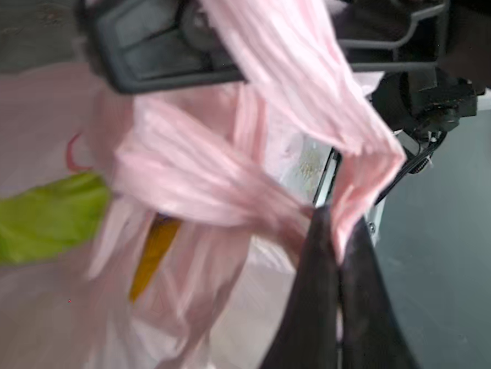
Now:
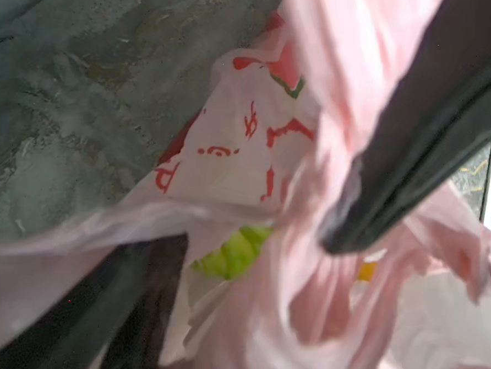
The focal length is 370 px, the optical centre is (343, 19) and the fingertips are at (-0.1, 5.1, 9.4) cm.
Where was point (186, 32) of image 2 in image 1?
[4, 39]
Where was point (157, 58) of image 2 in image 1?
out of view
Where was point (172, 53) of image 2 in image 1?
out of view
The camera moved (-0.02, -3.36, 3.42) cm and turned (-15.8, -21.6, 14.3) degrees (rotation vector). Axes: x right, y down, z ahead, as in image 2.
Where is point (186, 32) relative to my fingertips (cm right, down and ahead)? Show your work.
Same point in image 1: (4, 39)
Lens distortion: small
Corrected for the turn = (4, 39) rotated by (15.8, 21.6, -14.3) degrees = (202, -6)
Disparity in y = -6 − 32 = -38 px
Pixels from centre = -6 − 19 = -25 px
Depth = (focal length × move down − pixels from centre × move ahead) / disparity = (370 × (-3.36) − (-25) × 3.42) / (-38) = (-1243.2 − (-85.5)) / (-38) = -1157.7 / (-38) = 30.5 cm
Right of the camera = (x − centre x) × depth / focal length = (186 − 343) × 30.5 / 370 = -12.9 cm
Down from the camera = (y − centre y) × depth / focal length = (32 − 19) × 30.5 / 370 = 1.1 cm
Offset = (right, down, depth) − fingertips = (-12.9, 1.1, 30.5) − (-0.1, 5.1, 9.4) = (-12.8, -4.0, 21.1) cm
Would the fingertips close on that exact spot? no
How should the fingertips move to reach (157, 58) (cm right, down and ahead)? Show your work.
Same point in image 1: out of view, so can't triangulate
Depth ≈ 29.7 cm
Right of the camera = (x − centre x) × depth / focal length = (157 − 343) × 29.7 / 370 = -14.9 cm
Down from the camera = (y − centre y) × depth / focal length = (58 − 19) × 29.7 / 370 = 3.1 cm
Offset = (right, down, depth) − fingertips = (-14.9, 3.1, 29.7) − (-0.1, 5.1, 9.4) = (-14.8, -2.0, 20.3) cm
Would the fingertips close on that exact spot? no
